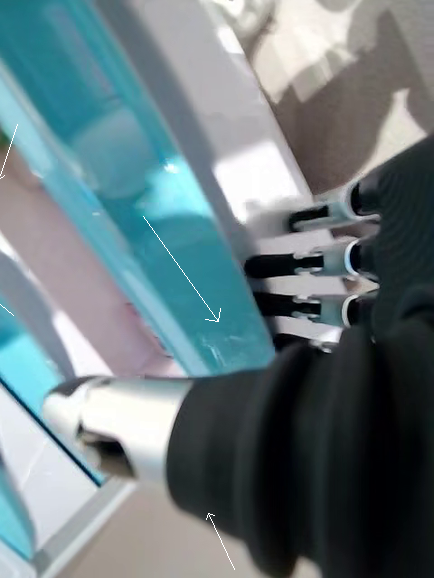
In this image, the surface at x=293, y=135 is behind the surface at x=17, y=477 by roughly 41.8 cm.
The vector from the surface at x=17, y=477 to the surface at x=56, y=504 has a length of 3.9 cm.
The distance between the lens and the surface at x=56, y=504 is 21.8 cm.
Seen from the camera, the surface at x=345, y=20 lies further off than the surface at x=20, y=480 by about 27.6 cm.
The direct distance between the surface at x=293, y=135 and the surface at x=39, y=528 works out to 74.3 cm.
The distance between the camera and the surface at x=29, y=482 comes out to 20.9 cm.
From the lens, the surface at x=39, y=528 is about 21.0 cm away.
